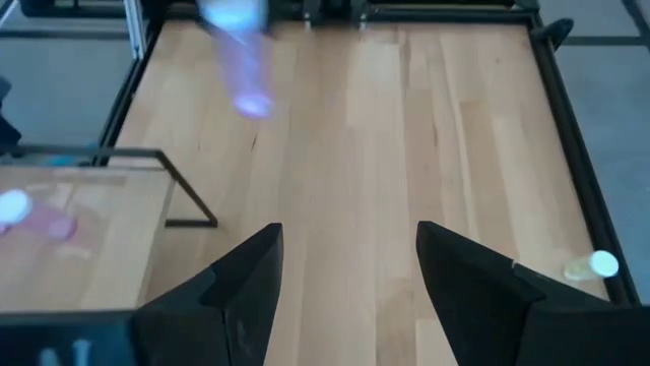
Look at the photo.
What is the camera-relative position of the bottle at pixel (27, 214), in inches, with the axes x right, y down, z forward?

(-9.6, 1.1, 10.5)

